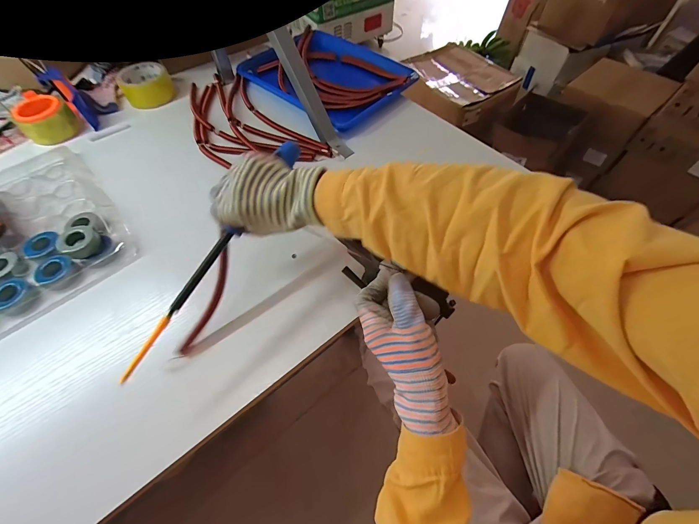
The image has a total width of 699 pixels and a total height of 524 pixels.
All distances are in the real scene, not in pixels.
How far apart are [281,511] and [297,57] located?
4.171ft

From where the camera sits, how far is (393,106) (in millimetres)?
622

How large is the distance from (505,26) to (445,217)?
228.1 centimetres

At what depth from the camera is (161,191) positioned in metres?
0.54

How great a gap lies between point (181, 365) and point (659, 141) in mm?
1596

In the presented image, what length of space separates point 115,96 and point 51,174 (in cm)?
22.7

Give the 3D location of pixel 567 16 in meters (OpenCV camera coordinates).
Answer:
(0.974, -1.100, 1.388)

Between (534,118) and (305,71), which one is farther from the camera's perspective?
(534,118)

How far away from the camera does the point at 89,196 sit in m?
0.50

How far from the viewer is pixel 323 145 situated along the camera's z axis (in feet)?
1.81

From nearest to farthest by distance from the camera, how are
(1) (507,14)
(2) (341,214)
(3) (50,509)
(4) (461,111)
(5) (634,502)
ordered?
1. (2) (341,214)
2. (3) (50,509)
3. (5) (634,502)
4. (4) (461,111)
5. (1) (507,14)

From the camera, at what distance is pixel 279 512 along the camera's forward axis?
1019 mm

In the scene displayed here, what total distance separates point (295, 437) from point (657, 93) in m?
1.71

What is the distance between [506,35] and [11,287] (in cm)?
244.7

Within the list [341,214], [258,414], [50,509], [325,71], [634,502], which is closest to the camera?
[341,214]

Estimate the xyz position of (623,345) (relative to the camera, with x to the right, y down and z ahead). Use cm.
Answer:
(16.3, 5.0, 18.5)

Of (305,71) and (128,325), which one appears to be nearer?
(128,325)

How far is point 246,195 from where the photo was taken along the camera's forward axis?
0.33 metres

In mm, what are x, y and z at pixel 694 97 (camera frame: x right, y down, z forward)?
(1101, -525, 991)

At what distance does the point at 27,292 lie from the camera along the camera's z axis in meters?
0.41

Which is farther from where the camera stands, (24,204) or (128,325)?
(24,204)

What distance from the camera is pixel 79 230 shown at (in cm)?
42.4

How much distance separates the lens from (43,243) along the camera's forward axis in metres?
0.44
